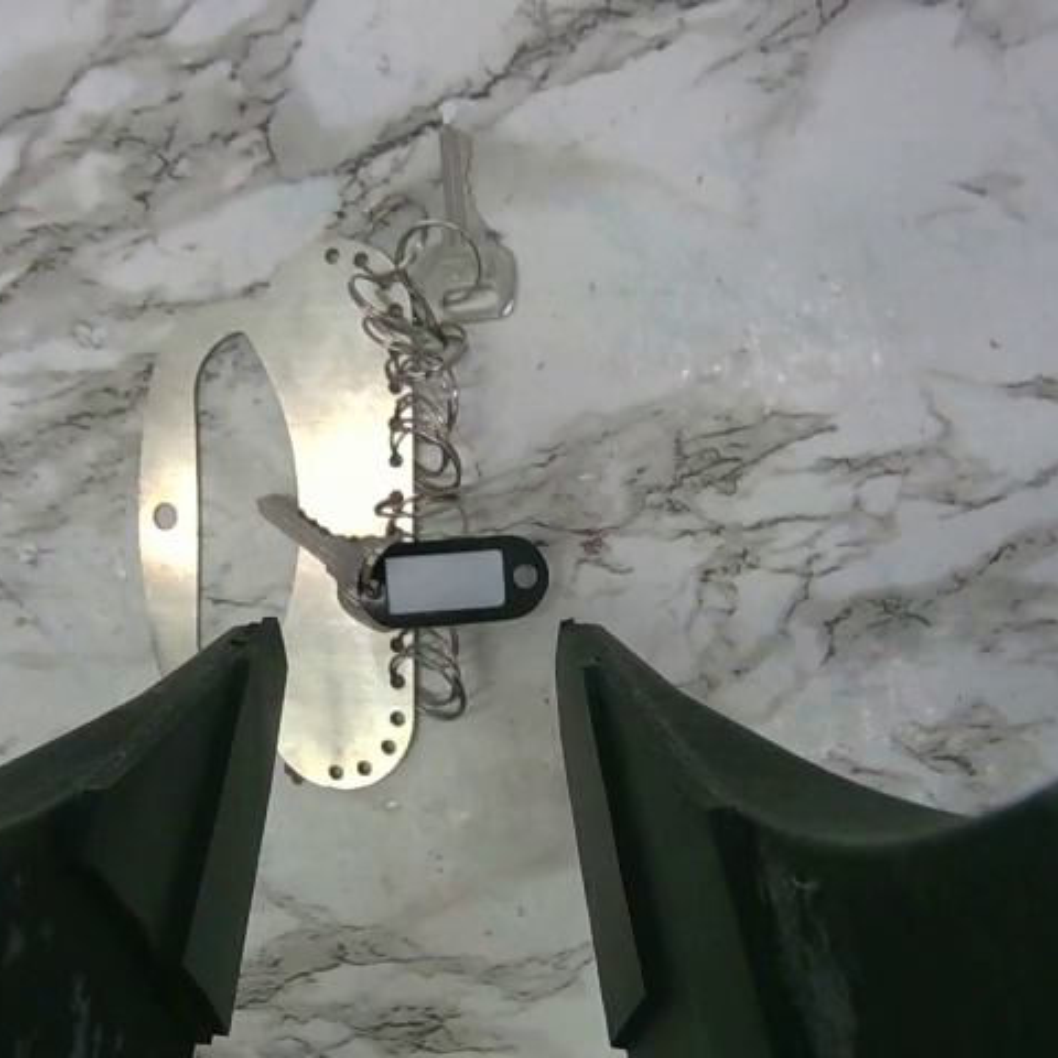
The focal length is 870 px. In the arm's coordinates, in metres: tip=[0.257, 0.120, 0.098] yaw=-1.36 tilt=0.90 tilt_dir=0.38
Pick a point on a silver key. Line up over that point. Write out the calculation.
Silver key: pixel (466, 292)
Spot straight below the gripper: (490, 614)
Error right in the image ≈ -0.007 m
Error up in the image ≈ 0.086 m
Image right, in the arm's axes = (cos(yaw), sin(yaw)) = (cos(-1.36), sin(-1.36)) = (0.209, -0.978)
Image up, in the arm's axes = (-sin(yaw), cos(yaw)) = (0.978, 0.209)
Move = error right * image right + error up * image up = -0.007 * (0.209, -0.978) + 0.086 * (0.978, 0.209) = (0.083, 0.025) m
New position = tip + move = (0.257, 0.120) + (0.083, 0.025) = (0.340, 0.145) m
Length of the move = sqrt(0.083^2 + 0.025^2) = 0.087 m
Lined up already (within 0.02 m)? 0.087 >= 0.02, so no
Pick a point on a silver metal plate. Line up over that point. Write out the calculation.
Silver metal plate: pixel (347, 726)
Spot straight below the gripper: (490, 614)
Error right in the image ≈ -0.043 m
Error up in the image ≈ -0.033 m
Image right, in the arm's axes = (cos(yaw), sin(yaw)) = (cos(-1.36), sin(-1.36)) = (0.209, -0.978)
Image up, in the arm's axes = (-sin(yaw), cos(yaw)) = (0.978, 0.209)
Move = error right * image right + error up * image up = -0.043 * (0.209, -0.978) + (-0.033) * (0.978, 0.209) = (-0.041, 0.035) m
New position = tip + move = (0.257, 0.120) + (-0.041, 0.035) = (0.216, 0.155) m
Length of the move = sqrt((-0.041)^2 + 0.035^2) = 0.054 m
Lined up already (within 0.02 m)? 0.054 >= 0.02, so no
